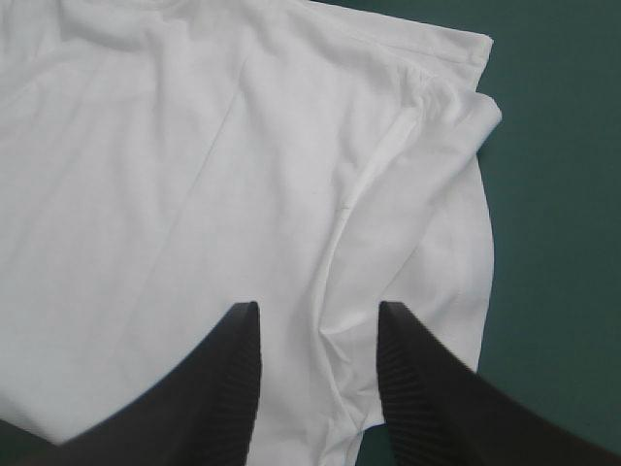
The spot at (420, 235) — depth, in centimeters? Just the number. 29.0
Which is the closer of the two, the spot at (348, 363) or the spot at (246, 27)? spot at (348, 363)
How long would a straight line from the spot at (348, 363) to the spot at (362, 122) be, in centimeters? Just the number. 15.6
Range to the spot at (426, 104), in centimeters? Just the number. 32.0
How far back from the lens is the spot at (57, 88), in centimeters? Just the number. 36.7
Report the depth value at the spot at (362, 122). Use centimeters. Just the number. 32.2
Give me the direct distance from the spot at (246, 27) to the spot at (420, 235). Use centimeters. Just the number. 20.3
